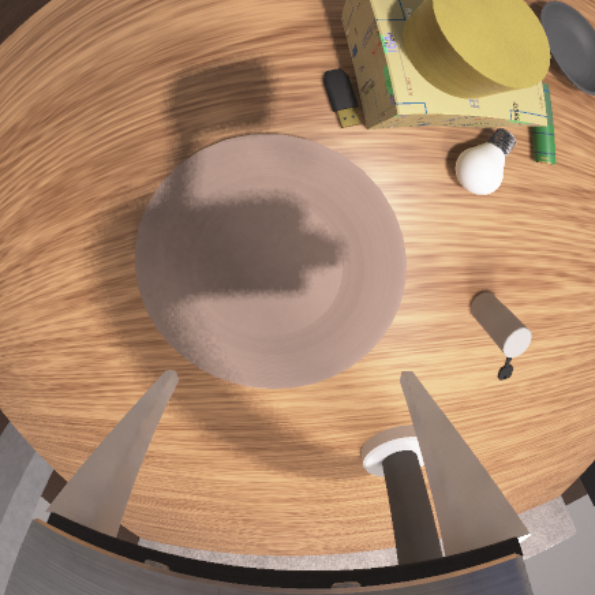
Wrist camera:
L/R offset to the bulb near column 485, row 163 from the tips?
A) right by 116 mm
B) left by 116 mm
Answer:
A)
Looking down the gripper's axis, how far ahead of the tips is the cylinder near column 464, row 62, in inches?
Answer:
0.3 in
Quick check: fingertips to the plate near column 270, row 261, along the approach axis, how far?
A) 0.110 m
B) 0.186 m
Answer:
A)
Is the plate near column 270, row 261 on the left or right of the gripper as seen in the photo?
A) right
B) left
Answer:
B)
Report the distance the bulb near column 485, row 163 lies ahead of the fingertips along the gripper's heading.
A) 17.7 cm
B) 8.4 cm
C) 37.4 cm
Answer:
B)
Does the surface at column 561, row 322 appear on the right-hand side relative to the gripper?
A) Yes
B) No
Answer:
A)
